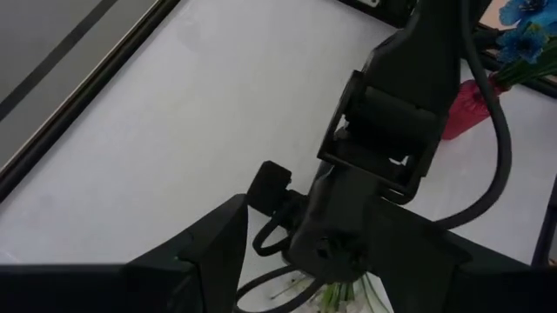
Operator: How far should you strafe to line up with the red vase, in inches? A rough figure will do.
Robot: 10 to the right
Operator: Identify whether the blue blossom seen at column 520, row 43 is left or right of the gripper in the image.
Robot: right
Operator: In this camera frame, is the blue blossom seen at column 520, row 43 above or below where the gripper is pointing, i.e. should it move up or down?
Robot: up
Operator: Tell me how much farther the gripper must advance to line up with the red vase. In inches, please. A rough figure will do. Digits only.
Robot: 12
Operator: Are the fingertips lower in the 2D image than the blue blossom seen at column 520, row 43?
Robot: yes
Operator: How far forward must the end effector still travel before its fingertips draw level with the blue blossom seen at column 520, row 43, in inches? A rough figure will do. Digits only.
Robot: 5
